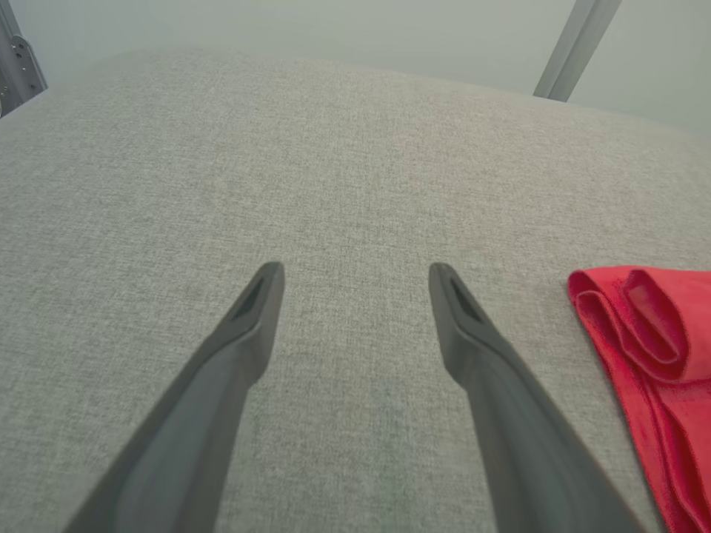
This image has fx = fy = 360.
Pixel (144, 254) sits 6.5 inches from the camera.
The segment joining pixel (73, 37) and pixel (144, 254) has a length of 29.8 inches.
The estimated depth of pixel (475, 319) from the camera is 3.3 inches.
The camera sees pixel (164, 366) at a depth of 5.3 inches.
